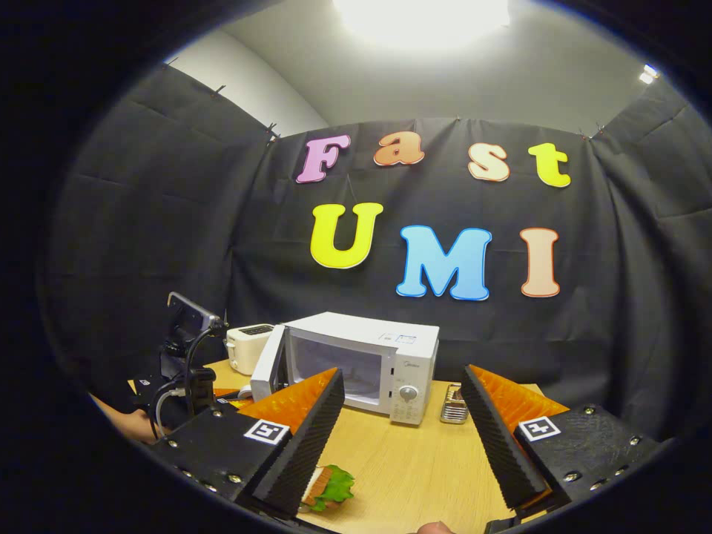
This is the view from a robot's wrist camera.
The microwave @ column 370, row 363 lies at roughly 589 millimetres from the camera.
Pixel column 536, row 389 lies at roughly 567 millimetres from the camera.
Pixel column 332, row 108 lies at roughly 2267 millimetres from the camera.
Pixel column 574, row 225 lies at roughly 625 millimetres from the camera.
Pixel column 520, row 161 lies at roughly 748 millimetres from the camera.
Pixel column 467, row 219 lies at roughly 803 millimetres from the camera.
